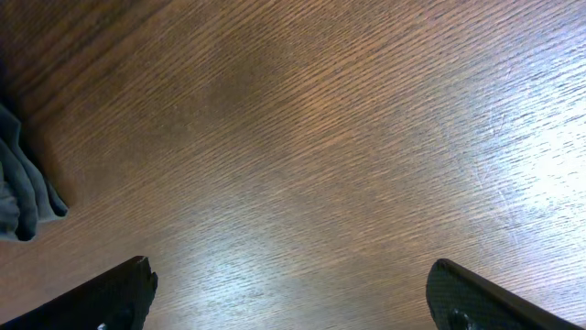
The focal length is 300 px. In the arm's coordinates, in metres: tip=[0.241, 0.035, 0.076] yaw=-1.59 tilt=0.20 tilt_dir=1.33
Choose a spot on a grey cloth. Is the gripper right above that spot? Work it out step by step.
Grey cloth: pixel (31, 203)
Spot straight below the gripper: (320, 166)
Offset right in the picture ≈ -0.217 m
Offset up in the picture ≈ -0.046 m
Picture right, in the arm's axes = (cos(yaw), sin(yaw)) = (cos(-1.59), sin(-1.59)) = (-0.019, -1.000)
Picture up, in the arm's axes = (-sin(yaw), cos(yaw)) = (1.000, -0.019)
Move = offset right × picture right + offset up × picture up = -0.217 × (-0.019, -1.000) + (-0.046) × (1.000, -0.019) = (-0.042, 0.218) m
New position = tip + move = (0.241, 0.035) + (-0.042, 0.218) = (0.199, 0.253) m
Distance to move = √((-0.042)² + 0.218²) = 0.222 m
Lined up (within 0.02 m)? 0.222 ≥ 0.02, so no
